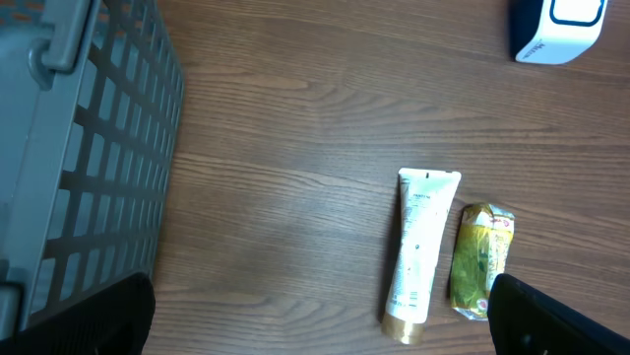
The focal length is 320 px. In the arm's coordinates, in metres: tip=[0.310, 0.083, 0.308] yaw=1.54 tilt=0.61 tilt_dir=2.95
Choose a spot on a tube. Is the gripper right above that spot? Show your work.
Tube: pixel (427, 185)
Where the gripper would land: (287, 239)
Error right in the picture ≈ 0.172 m
Error up in the picture ≈ 0.070 m
Picture right, in the arm's axes = (cos(yaw), sin(yaw)) = (cos(1.54), sin(1.54)) = (0.031, 1.000)
Picture up, in the arm's axes = (-sin(yaw), cos(yaw)) = (-1.000, 0.031)
Move = error right × picture right + error up × picture up = 0.172 × (0.031, 1.000) + 0.070 × (-1.000, 0.031) = (-0.065, 0.174) m
Goal = tip + move = (0.310, 0.083) + (-0.065, 0.174) = (0.245, 0.257) m
Length of the move = √((-0.065)² + 0.174²) = 0.186 m
Lined up (within 0.02 m)? 0.186 ≥ 0.02, so no
